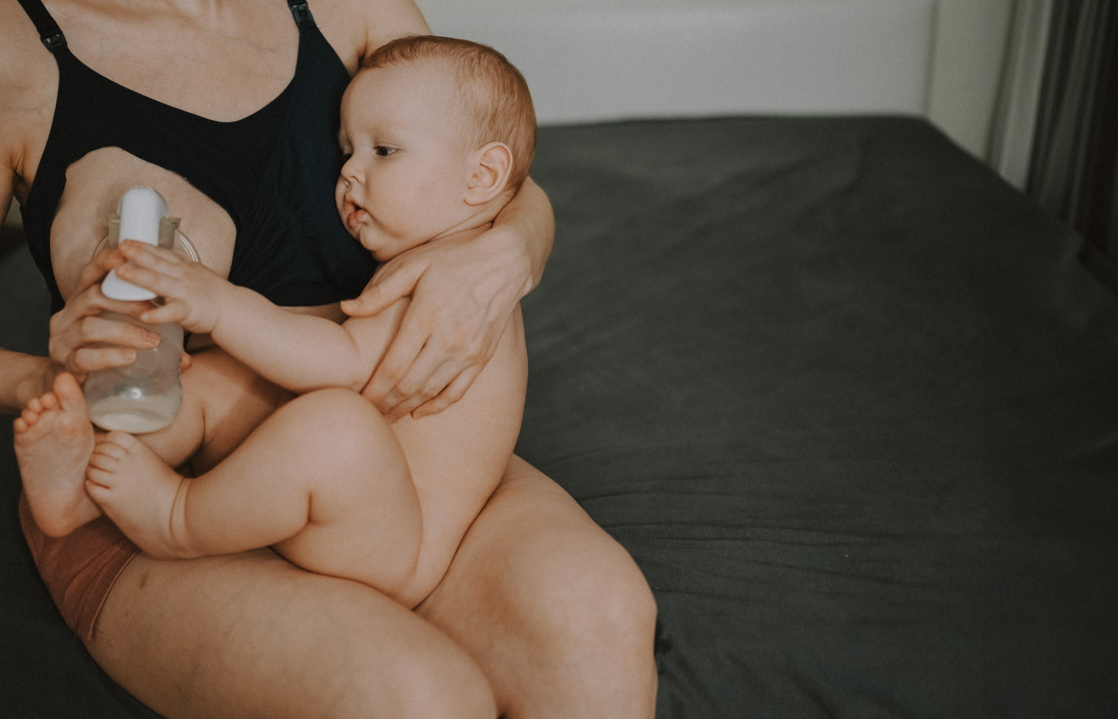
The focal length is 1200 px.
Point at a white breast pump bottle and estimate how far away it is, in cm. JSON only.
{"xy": [155, 366], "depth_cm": 75.3}
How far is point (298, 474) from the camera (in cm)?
75.1
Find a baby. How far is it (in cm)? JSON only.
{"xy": [324, 434], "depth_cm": 75.6}
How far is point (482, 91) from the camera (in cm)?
91.4
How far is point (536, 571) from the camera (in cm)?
81.1
